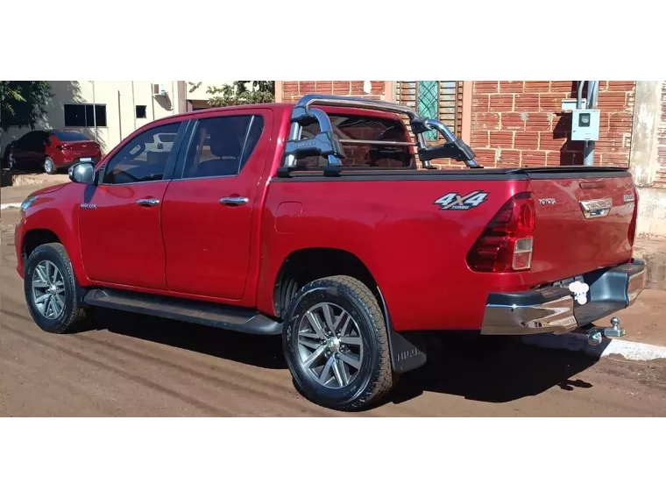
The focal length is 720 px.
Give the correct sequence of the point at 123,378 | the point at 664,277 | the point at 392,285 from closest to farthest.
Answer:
the point at 392,285
the point at 123,378
the point at 664,277

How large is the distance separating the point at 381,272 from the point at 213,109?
2209 millimetres

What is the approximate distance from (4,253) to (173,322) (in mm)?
5039

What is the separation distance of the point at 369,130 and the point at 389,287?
1.93 m

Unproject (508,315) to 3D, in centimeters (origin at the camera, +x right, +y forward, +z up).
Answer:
(94, 385, -35)

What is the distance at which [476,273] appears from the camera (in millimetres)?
3938

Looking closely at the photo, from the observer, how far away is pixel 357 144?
5617 mm

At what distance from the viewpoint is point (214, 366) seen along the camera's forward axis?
5672 millimetres

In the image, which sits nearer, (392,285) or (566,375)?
(392,285)

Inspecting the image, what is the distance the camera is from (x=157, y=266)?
223 inches

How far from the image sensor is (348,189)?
447 centimetres

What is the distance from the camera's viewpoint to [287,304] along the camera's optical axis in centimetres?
498

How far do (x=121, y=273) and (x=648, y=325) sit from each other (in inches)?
186

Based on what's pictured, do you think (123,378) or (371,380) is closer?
(371,380)

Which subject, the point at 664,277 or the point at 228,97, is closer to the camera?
the point at 664,277

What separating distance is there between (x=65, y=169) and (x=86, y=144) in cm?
120

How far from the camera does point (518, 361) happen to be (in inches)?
225

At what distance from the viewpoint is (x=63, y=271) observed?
6.35 meters

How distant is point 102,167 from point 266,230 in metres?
2.13

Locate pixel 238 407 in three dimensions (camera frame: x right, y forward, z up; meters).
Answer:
(-0.62, 4.74, -1.04)

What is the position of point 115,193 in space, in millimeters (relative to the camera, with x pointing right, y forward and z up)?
(-1818, 6000, 465)

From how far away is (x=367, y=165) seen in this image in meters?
5.68

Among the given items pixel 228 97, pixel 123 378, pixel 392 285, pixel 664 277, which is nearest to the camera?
pixel 392 285
